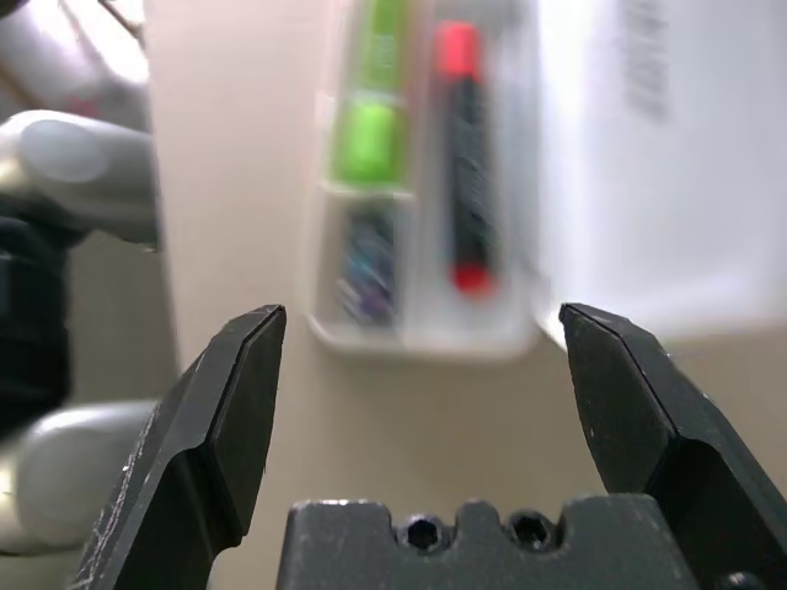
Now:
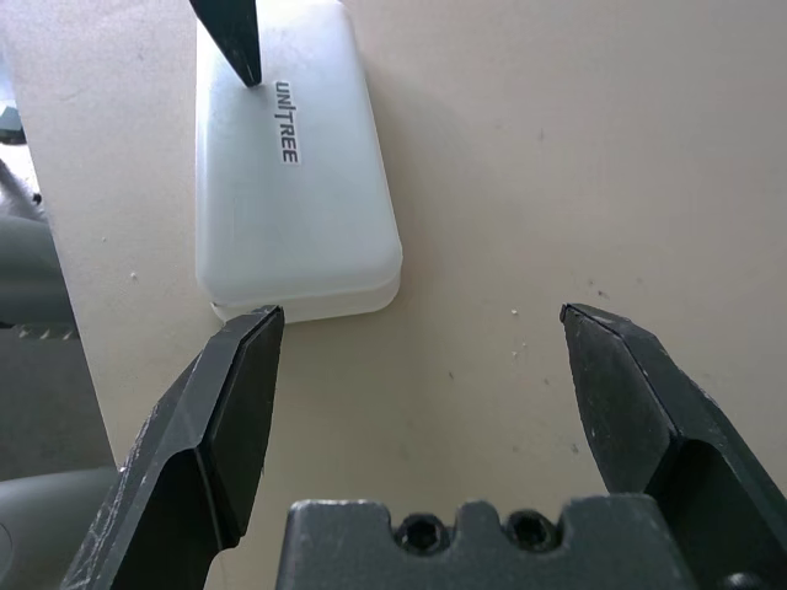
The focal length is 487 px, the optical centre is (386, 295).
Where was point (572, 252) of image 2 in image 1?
[777, 329]
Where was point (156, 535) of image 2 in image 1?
on the gripper
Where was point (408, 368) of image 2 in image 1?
[524, 444]
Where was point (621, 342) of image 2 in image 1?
on the gripper
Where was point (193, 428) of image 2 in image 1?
on the gripper
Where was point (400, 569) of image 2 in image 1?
on the gripper
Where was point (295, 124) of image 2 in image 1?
hidden
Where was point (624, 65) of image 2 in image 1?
out of view
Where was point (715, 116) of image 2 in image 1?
out of view
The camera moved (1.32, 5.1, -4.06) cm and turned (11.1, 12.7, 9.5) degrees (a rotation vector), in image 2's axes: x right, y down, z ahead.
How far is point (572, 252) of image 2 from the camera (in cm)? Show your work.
In image 1: (777, 329)
Lens distortion: small
Without the rotation = (777, 329) rotated by (-11.1, -12.7, -9.5) degrees = (637, 365)
Shift in y = 365 − 252 = 113 px
Pixels from centre = 365 − 295 = 70 px
Depth = (focal length × move down − pixels from centre × move ahead) / shift = (487 × 5.1 − 70 × (-4.06)) / 113 = (2483.7 − (-284.2)) / 113 = 2767.9 / 113 = 24.5 cm
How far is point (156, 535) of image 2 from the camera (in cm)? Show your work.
In image 1: it moves with the camera, so can't triangulate
Depth by eye ≈ 6.8 cm
